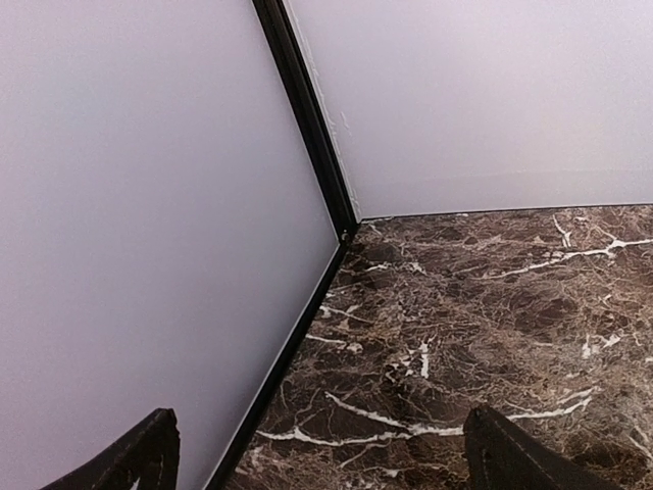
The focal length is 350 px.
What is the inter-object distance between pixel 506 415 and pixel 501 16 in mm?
423

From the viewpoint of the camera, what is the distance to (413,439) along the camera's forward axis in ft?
0.77

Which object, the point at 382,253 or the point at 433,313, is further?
the point at 382,253

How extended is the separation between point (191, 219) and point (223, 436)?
22.0 cm

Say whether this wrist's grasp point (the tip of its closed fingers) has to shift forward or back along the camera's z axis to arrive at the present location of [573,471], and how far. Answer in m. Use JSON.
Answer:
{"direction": "back", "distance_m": 0.042}

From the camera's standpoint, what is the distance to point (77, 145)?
0.20 m

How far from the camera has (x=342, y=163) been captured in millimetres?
532

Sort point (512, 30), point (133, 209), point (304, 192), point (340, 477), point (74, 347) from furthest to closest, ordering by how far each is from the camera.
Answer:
point (304, 192), point (512, 30), point (133, 209), point (340, 477), point (74, 347)

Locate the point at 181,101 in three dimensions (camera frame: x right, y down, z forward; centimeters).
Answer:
(-12.8, -13.6, 29.3)

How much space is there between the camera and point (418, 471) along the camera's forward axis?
21.0 cm

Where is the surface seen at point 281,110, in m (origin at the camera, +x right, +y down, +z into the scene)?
(-0.050, -0.182, 0.446)

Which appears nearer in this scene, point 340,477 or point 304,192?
point 340,477

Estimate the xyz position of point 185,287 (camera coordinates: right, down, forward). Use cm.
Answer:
(-11.8, 3.6, 29.5)

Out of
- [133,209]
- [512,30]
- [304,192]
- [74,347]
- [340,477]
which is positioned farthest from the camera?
[304,192]

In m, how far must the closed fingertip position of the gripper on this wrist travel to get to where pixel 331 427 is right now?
0.20

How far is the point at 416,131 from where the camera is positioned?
1.488ft

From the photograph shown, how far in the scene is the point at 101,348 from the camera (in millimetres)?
215

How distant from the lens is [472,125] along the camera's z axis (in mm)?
415

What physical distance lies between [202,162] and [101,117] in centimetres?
11.5

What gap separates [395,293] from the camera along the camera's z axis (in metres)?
0.38

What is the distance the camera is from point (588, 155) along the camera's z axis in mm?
363

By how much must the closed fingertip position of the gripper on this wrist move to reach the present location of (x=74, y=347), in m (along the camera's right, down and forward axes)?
(-0.171, 0.016, 0.103)

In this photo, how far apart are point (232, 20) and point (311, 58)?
131mm

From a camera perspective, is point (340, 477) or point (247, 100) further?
point (247, 100)

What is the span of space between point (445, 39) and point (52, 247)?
457 mm

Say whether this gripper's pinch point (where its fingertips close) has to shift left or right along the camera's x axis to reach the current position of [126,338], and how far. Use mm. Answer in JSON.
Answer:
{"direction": "left", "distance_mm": 150}

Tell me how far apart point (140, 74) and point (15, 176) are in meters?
0.14
